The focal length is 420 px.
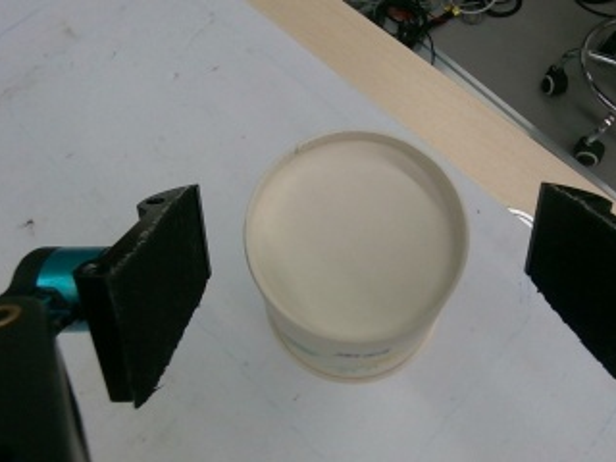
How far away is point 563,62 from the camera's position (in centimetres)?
103.0

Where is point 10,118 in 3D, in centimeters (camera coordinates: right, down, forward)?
(-23.5, -8.9, 34.4)

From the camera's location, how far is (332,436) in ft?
0.814

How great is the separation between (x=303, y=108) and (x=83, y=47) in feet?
0.652

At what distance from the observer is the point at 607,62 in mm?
989

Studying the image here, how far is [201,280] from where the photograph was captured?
10.7 cm

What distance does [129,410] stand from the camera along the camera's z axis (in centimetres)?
26.2

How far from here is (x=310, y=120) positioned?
1.062ft

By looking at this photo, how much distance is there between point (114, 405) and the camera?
26.4 cm

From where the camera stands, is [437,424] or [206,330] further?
[206,330]

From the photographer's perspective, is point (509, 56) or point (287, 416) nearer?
point (287, 416)

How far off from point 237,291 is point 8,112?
0.243 m

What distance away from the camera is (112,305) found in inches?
2.85

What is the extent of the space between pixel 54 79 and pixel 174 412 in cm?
28.3

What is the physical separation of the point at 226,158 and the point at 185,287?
9.10 inches

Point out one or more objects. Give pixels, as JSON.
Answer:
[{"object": "top cup", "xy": [357, 239]}]

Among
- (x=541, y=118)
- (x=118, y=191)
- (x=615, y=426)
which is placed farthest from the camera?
(x=541, y=118)

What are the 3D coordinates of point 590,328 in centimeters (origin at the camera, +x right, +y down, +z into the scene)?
(6.0, 2.1, 8.4)
